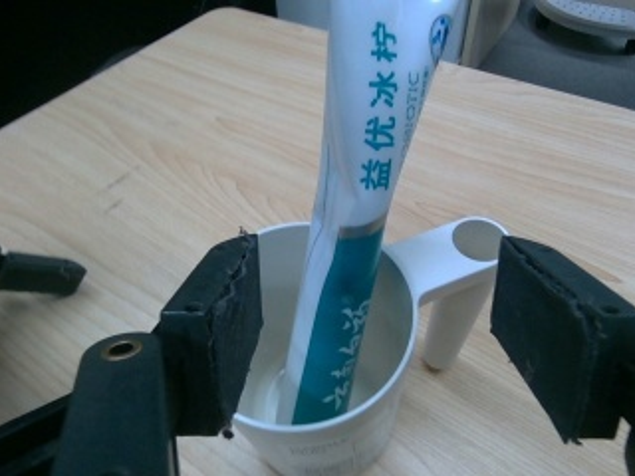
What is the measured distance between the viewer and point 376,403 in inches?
4.71

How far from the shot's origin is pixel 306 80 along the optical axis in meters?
0.412

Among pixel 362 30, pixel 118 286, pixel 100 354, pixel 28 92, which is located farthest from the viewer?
pixel 28 92

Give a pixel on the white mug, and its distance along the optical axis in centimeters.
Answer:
[322,437], 12.2 centimeters

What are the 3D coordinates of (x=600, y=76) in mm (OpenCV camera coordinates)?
(980, -561, 1432)

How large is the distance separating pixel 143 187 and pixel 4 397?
0.523ft

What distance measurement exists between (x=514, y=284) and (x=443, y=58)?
1.485 metres

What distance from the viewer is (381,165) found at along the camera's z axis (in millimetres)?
106

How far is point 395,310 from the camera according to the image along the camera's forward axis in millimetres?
155

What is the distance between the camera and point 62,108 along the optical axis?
1.343ft

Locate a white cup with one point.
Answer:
(358, 395)

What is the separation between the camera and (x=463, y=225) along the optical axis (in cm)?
15.5

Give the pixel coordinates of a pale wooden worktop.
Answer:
(167, 119)

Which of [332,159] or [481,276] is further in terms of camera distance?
[481,276]

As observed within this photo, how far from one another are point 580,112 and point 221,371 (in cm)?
38.6

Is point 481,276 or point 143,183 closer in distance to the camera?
point 481,276

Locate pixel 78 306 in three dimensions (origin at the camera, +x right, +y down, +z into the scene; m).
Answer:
(-0.145, 0.042, 0.269)

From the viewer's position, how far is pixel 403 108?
0.340ft

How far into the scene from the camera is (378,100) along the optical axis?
0.327 ft

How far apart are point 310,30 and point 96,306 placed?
0.367 m
